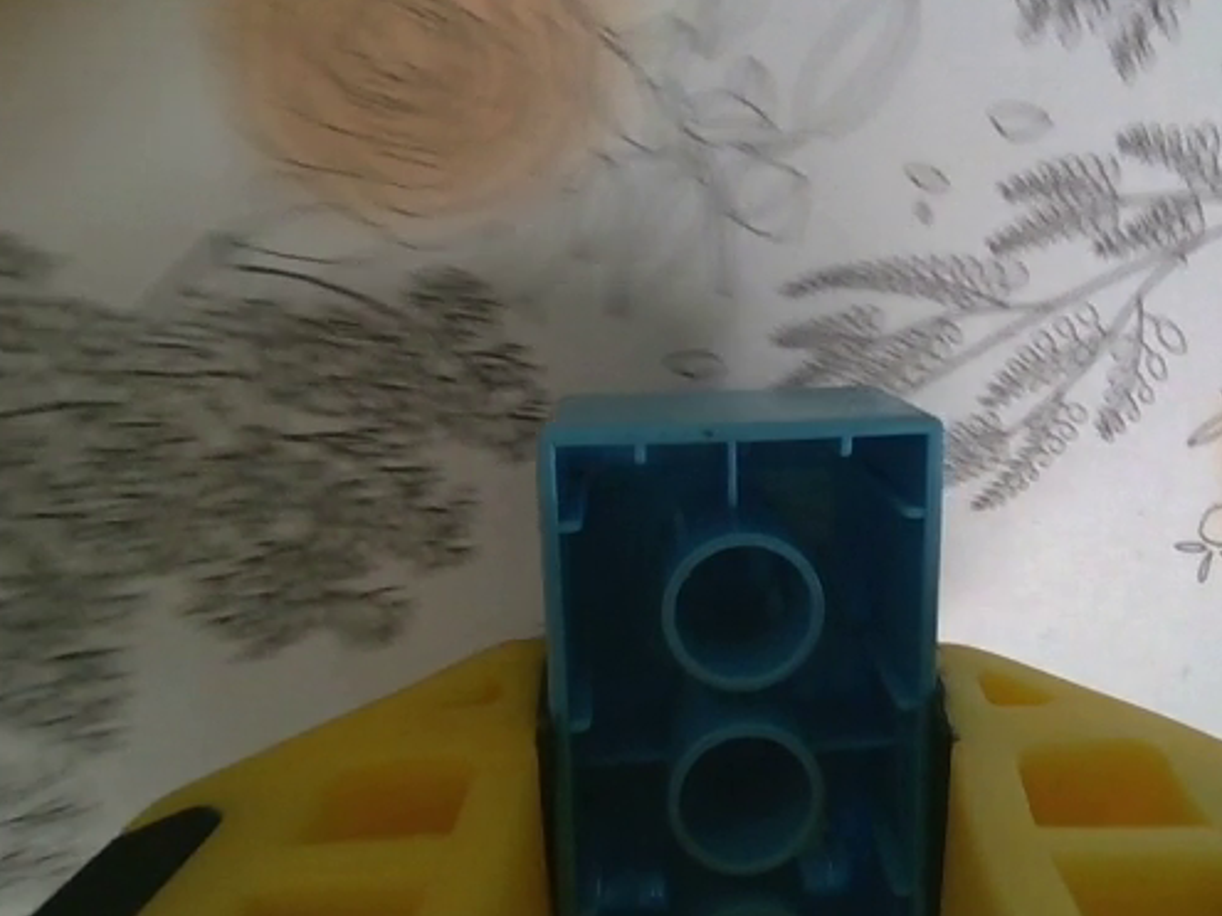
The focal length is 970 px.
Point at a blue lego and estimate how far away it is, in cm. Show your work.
Location: (744, 539)
Edge pixels: (549, 661), (934, 661)
Size in pixels = 934 − 549 = 385 px
Real size ≈ 3.1 cm
Distance = focal length × real size / size in pixels = 970 × 3.1 / 385 = 7.8 cm
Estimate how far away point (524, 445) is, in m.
0.109
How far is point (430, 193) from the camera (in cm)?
10.5
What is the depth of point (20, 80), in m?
0.098
